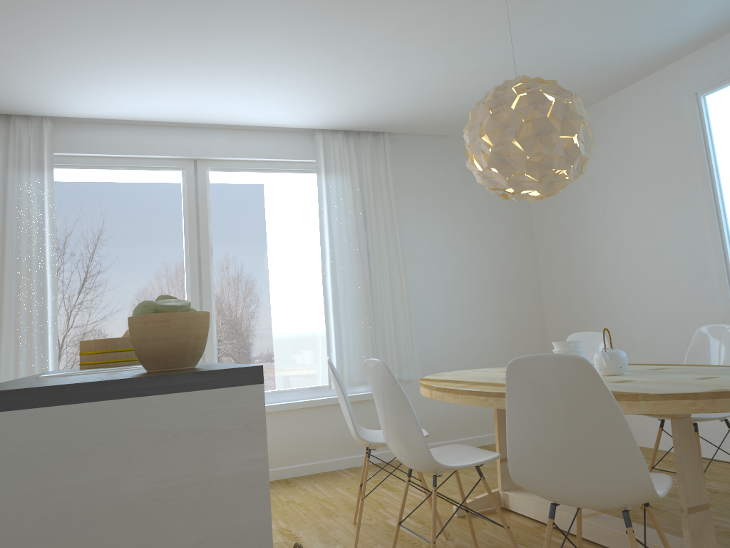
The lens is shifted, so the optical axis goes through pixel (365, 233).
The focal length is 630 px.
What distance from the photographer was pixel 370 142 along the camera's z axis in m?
5.40

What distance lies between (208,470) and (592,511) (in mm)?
2301

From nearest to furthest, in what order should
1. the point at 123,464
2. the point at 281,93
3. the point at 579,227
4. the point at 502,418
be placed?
the point at 123,464, the point at 502,418, the point at 281,93, the point at 579,227

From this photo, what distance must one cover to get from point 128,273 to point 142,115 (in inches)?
45.5

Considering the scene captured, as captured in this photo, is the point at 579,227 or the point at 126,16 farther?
the point at 579,227

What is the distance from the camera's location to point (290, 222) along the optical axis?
16.9 ft

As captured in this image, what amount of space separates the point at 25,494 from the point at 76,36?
2836 mm

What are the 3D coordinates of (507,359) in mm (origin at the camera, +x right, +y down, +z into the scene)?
(1257, 1105, 5578)

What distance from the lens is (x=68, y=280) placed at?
14.7 feet

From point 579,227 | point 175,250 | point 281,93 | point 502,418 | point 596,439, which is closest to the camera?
point 596,439

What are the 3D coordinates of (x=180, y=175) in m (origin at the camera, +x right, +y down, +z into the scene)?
(-1.44, -0.45, 4.90)

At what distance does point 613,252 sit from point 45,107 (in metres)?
4.32

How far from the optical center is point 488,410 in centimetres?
542

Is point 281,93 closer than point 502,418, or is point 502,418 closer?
point 502,418

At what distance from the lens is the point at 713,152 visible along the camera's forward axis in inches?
164

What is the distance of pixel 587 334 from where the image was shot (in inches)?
163

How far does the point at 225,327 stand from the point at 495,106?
2.80 metres

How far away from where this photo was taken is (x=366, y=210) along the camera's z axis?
5.26 m

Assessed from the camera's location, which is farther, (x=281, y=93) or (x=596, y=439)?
(x=281, y=93)

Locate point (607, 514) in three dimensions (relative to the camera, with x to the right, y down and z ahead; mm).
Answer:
(1233, 1425, 3215)

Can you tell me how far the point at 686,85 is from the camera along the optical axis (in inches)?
171

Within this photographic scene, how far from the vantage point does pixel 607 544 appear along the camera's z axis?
272 cm

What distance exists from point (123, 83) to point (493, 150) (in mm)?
2445
